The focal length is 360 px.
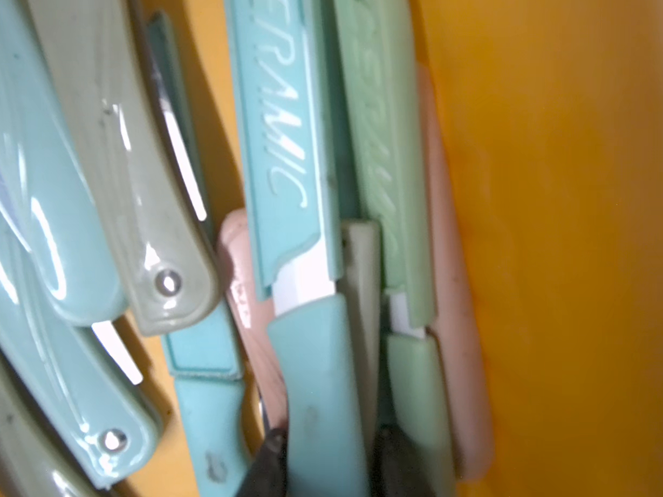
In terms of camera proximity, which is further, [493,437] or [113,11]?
[493,437]

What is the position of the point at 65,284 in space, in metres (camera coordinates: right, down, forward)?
(-0.060, 0.008, 0.080)

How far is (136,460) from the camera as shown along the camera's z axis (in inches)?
3.68

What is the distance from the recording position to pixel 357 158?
0.254 feet

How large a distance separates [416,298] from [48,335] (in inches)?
3.36

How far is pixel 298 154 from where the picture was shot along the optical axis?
0.230 ft

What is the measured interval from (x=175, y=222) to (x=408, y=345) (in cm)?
5.5

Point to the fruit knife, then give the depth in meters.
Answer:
[279,146], 0.071 meters

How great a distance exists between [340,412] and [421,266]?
0.103ft

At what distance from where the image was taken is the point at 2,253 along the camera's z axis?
80 millimetres

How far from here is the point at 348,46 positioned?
7.5 cm

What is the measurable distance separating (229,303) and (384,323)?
0.117ft

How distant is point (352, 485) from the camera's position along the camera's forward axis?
0.071 m

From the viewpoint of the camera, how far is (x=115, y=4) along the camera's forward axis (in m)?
0.069

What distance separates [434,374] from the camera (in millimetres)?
80

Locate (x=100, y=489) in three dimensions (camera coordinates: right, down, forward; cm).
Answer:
(-6.5, 6.3, 10.1)
